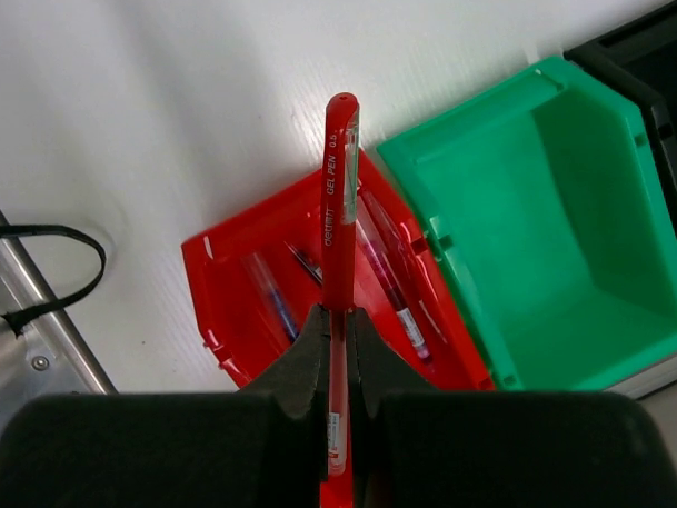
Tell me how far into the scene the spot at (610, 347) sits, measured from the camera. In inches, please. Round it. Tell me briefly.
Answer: Looking through the camera, the spot at (610, 347) is about 10 in away.
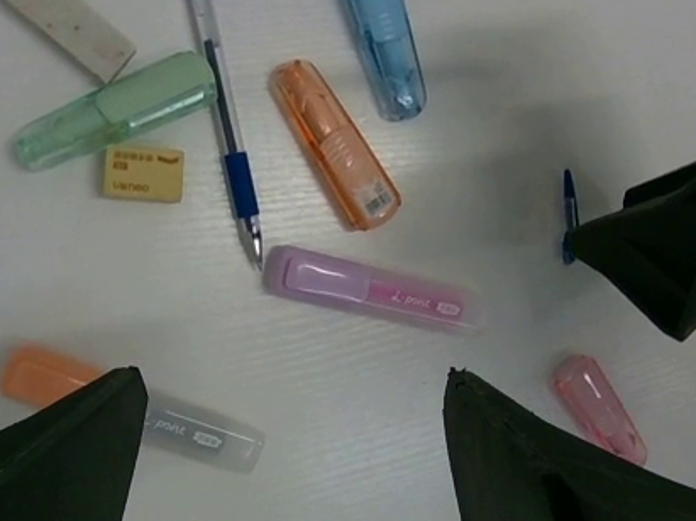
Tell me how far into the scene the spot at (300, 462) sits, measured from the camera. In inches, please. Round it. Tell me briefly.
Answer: Looking through the camera, the spot at (300, 462) is about 13 in away.
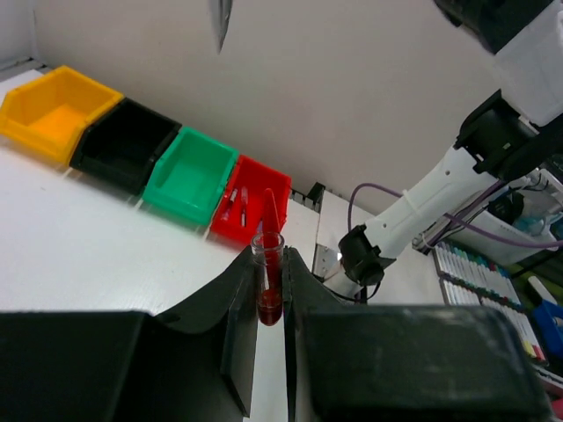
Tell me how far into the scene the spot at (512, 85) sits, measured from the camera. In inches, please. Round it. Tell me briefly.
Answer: Looking through the camera, the spot at (512, 85) is about 13 in away.
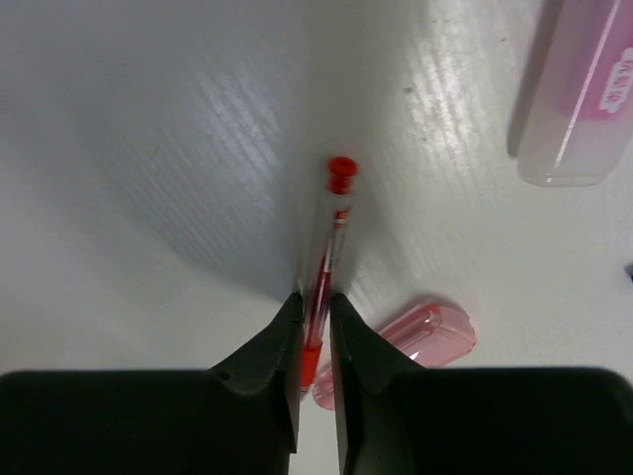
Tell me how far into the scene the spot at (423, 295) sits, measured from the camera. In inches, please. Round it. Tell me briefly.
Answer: Looking through the camera, the spot at (423, 295) is about 6 in away.
